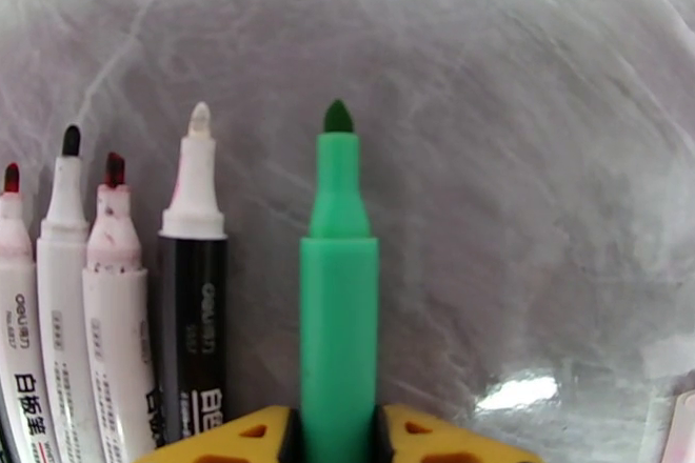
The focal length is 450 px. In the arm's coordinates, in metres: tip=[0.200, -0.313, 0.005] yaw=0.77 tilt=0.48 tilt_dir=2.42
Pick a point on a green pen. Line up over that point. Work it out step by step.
Green pen: pixel (338, 294)
Spot straight below the gripper: (348, 421)
Gap right in the picture ≈ -0.001 m
Gap up in the picture ≈ 0.032 m
Picture right, in the arm's axes = (cos(yaw), sin(yaw)) = (cos(0.77), sin(0.77)) = (0.718, 0.696)
Picture up, in the arm's axes = (-sin(yaw), cos(yaw)) = (-0.696, 0.718)
Move = gap right × picture right + gap up × picture up = -0.001 × (0.718, 0.696) + 0.032 × (-0.696, 0.718) = (-0.023, 0.022) m
Target = tip + move = (0.200, -0.313) + (-0.023, 0.022) = (0.177, -0.291) m
Length of the move = √((-0.023)² + 0.022²) = 0.032 m
Lined up before the move (within 0.02 m)? 0.032 ≥ 0.02, so no
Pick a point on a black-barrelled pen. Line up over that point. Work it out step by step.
Black-barrelled pen: pixel (194, 315)
Spot straight below the gripper: (348, 421)
Gap right in the picture ≈ -0.030 m
Gap up in the picture ≈ 0.026 m
Picture right, in the arm's axes = (cos(yaw), sin(yaw)) = (cos(0.77), sin(0.77)) = (0.718, 0.696)
Picture up, in the arm's axes = (-sin(yaw), cos(yaw)) = (-0.696, 0.718)
Move = gap right × picture right + gap up × picture up = -0.030 × (0.718, 0.696) + 0.026 × (-0.696, 0.718) = (-0.040, -0.002) m
Target = tip + move = (0.200, -0.313) + (-0.040, -0.002) = (0.160, -0.315) m
Length of the move = √((-0.040)² + (-0.002)²) = 0.040 m
Lined up before the move (within 0.02 m)? 0.040 ≥ 0.02, so no
